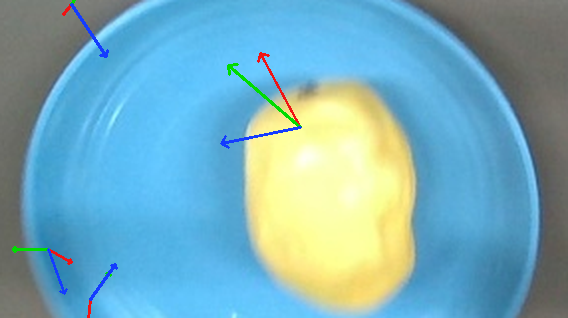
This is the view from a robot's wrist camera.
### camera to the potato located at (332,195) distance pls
Approximately 26.2 cm

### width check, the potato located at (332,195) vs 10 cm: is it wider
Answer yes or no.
No

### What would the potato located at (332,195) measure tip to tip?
Approximately 8.5 cm

